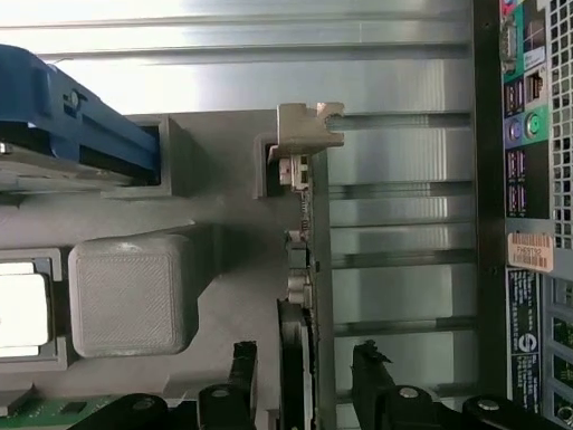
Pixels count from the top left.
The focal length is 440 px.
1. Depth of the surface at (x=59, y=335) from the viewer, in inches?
approx. 9 in
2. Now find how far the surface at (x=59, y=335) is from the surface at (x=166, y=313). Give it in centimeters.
approx. 16 cm
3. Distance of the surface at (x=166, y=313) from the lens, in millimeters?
approx. 104 mm
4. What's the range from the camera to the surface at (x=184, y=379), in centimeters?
approx. 25 cm
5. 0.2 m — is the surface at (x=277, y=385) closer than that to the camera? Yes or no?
no
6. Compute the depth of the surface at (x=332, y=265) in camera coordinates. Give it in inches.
approx. 10 in
